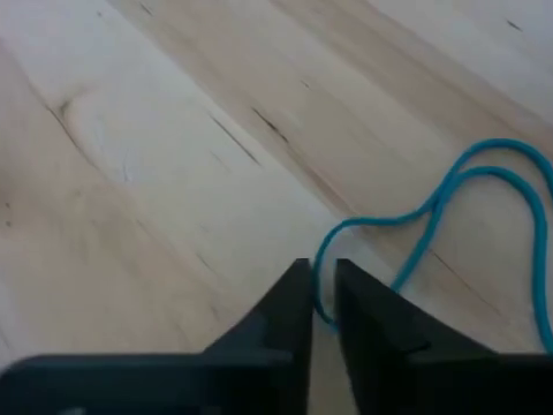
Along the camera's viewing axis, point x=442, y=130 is 112 mm out.
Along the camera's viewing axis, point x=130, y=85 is 132 mm out.
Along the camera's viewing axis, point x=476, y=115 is 113 mm out.
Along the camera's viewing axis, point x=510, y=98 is 117 mm out.
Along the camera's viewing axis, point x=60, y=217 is 117 mm out.
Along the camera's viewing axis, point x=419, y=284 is 99 mm out.
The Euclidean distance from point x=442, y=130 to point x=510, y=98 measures 28 mm.
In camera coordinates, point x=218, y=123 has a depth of 123 mm.
